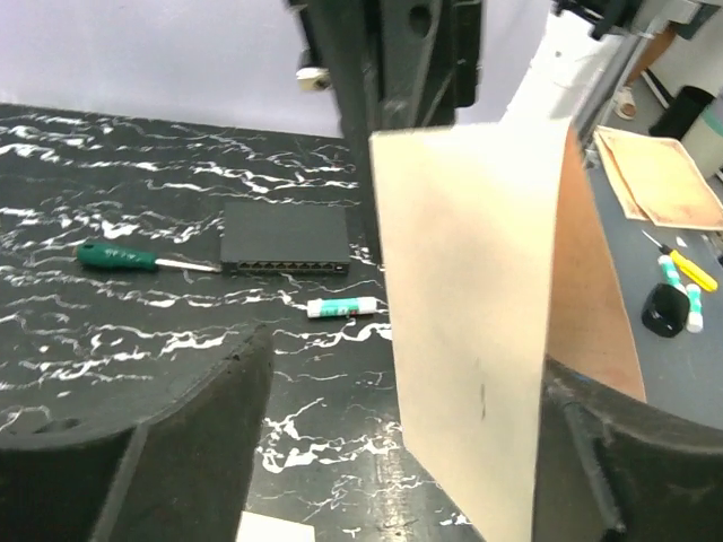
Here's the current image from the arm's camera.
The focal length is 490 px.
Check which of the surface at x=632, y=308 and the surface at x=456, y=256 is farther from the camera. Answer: The surface at x=632, y=308.
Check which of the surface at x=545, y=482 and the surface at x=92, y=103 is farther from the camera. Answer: The surface at x=92, y=103.
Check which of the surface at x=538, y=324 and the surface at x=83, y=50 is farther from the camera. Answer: The surface at x=83, y=50.
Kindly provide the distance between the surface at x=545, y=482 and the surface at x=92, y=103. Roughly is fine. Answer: 87 centimetres.
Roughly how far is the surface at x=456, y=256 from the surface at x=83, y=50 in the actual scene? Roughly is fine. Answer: 80 centimetres.
